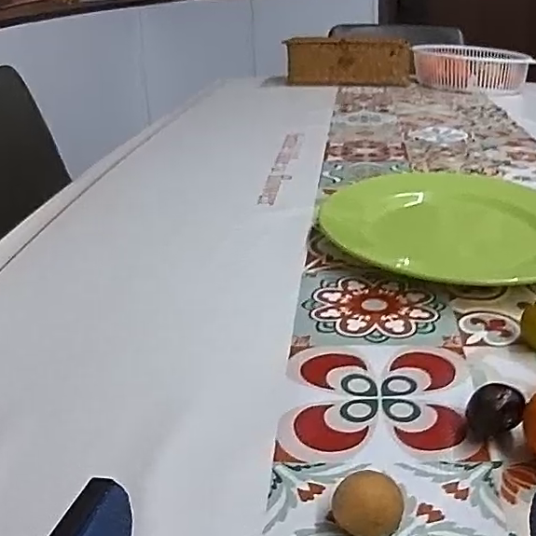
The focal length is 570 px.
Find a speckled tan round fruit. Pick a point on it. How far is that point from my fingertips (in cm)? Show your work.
Where the fingertips would meet: pixel (329, 480), depth ≈ 13.1 cm
Speckled tan round fruit: pixel (364, 502), depth ≈ 20.9 cm
Forward = object depth - fingertip depth = 20.9 - 13.1 = 7.8 cm
Right of the fingertips ≈ 1.3 cm
Down from the fingertips ≈ 3.0 cm
Distance = √(forward² + right² + down²) = √(7.8² + 1.3² + 3.0²) = 8.5 cm
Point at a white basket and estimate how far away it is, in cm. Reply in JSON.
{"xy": [458, 69], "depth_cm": 102.9}
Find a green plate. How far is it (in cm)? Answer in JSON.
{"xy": [453, 229], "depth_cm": 45.6}
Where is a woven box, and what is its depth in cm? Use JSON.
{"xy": [318, 61], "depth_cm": 108.8}
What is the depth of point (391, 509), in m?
0.21
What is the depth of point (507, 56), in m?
1.14
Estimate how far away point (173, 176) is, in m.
0.61
